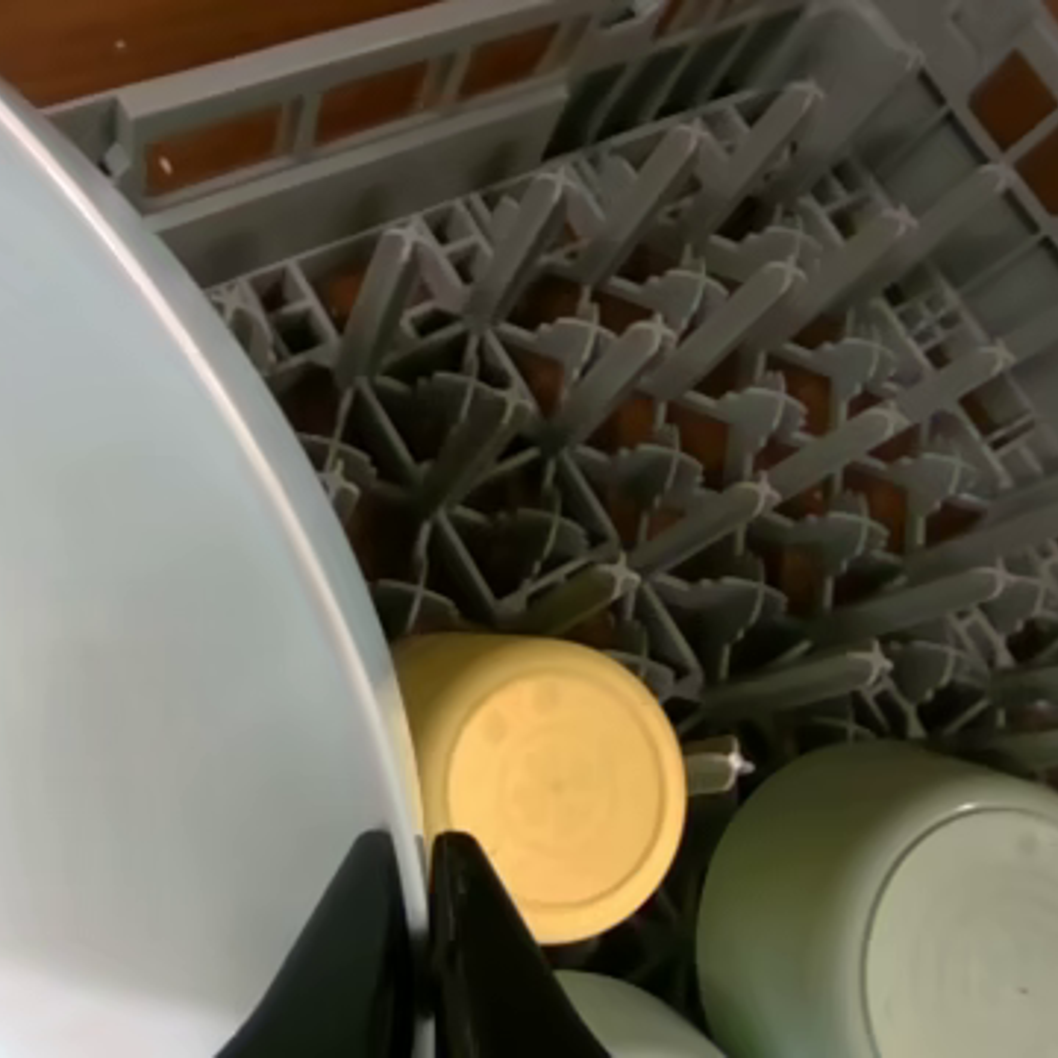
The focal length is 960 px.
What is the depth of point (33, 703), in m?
0.129
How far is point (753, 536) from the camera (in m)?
0.351
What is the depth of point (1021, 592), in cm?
35.3
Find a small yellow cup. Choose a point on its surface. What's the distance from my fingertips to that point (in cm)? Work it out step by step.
Where the fingertips would meet: pixel (412, 876), depth ~ 9.5 cm
Small yellow cup: pixel (551, 762), depth ~ 18.1 cm
Ahead = object depth - fingertip depth = 18.1 - 9.5 = 8.6 cm
Right of the fingertips ~ 2.6 cm
Down from the fingertips ~ 1.0 cm
Distance = sqrt(ahead**2 + right**2 + down**2) = sqrt(8.6**2 + 2.6**2 + 1.0**2) = 9.0 cm
